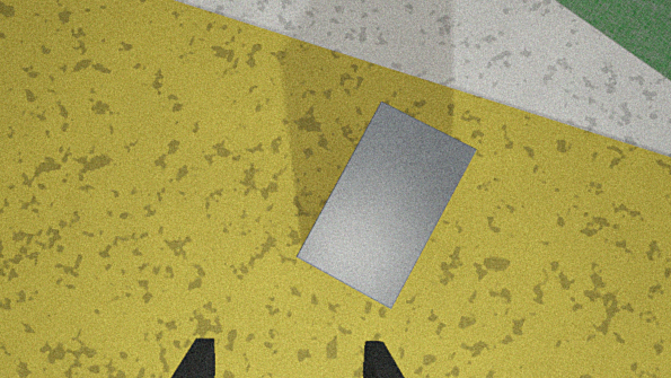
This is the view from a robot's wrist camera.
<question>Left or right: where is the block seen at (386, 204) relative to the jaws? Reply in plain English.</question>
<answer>Right, no doubt.</answer>
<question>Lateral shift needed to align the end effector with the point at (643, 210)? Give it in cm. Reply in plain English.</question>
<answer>Something like 23 cm right.</answer>
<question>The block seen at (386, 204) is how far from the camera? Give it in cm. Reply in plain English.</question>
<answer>It's 29 cm away.</answer>
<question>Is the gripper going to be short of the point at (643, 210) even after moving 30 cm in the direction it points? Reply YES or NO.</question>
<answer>NO</answer>
